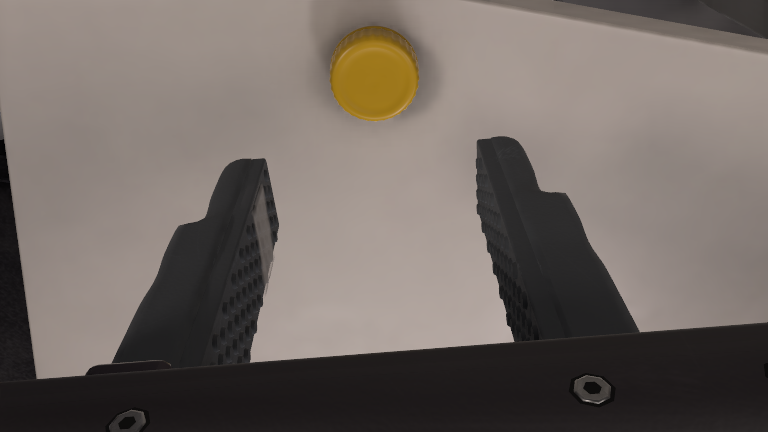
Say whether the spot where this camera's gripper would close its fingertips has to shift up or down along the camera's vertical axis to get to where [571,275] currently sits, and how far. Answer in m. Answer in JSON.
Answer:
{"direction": "down", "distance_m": 0.018}

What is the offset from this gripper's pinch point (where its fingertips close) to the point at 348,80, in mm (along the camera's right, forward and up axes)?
(-10, 60, 38)

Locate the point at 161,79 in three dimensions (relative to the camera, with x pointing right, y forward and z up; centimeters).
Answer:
(-8.0, 23.6, 4.9)

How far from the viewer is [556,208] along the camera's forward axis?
0.412ft

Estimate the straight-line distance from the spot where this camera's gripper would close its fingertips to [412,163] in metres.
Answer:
0.093

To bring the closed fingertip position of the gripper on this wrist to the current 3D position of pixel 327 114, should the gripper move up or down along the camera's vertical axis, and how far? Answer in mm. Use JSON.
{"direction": "up", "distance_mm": 30}

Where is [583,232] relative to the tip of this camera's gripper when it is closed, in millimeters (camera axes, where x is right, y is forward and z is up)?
(39, -45, -11)

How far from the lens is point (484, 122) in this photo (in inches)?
9.70

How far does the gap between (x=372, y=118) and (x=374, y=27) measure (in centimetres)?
3.1

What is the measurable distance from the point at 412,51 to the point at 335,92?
0.031 meters

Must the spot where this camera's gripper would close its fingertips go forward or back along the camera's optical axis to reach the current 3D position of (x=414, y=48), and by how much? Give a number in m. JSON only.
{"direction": "forward", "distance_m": 0.068}

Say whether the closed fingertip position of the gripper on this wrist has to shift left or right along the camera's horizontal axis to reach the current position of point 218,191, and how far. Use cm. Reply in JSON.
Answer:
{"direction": "left", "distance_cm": 3.4}

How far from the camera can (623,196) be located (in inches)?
10.38

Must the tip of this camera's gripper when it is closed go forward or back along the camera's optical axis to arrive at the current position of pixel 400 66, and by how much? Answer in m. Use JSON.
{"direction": "forward", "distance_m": 0.058}

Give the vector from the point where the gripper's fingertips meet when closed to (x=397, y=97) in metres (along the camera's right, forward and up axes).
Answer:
(0.007, 0.064, 0.033)

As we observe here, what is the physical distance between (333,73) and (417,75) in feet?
0.094

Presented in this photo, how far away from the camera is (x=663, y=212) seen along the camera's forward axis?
26.8 cm

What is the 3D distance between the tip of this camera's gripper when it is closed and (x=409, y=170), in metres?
0.094

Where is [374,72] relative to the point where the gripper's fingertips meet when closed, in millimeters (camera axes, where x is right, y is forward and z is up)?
(-1, 59, 41)

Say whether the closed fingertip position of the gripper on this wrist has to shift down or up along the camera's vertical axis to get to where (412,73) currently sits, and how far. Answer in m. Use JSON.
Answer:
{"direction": "up", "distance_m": 0.040}
